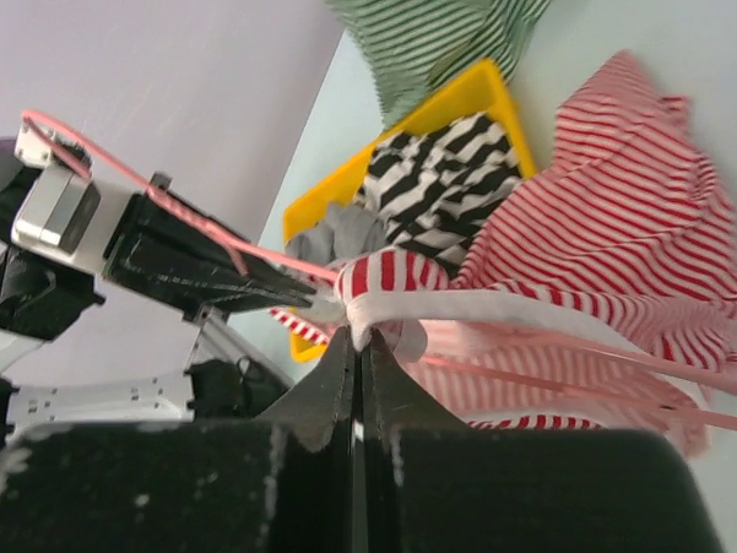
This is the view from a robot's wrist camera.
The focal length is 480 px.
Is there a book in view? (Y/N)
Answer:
N
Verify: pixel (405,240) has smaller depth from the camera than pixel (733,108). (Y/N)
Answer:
N
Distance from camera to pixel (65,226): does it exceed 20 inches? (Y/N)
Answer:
N
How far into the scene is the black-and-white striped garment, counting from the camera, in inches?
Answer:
22 inches
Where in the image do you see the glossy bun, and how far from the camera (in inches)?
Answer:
no glossy bun in view
